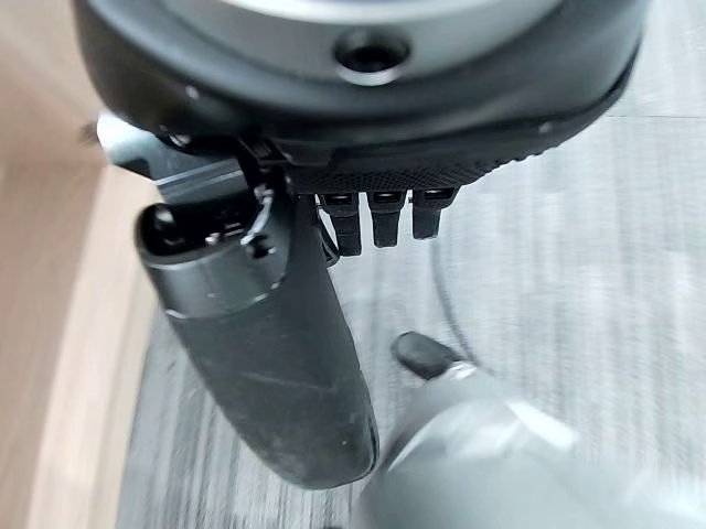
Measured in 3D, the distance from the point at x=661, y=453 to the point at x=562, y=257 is 12.3 in.
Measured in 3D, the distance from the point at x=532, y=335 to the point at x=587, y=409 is 5.1 in.
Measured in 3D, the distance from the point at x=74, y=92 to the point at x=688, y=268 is 35.5 in.
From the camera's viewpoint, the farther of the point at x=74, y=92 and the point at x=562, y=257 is the point at x=562, y=257.
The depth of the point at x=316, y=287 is 3.0 in.
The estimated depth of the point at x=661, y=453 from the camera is 18.8 in.
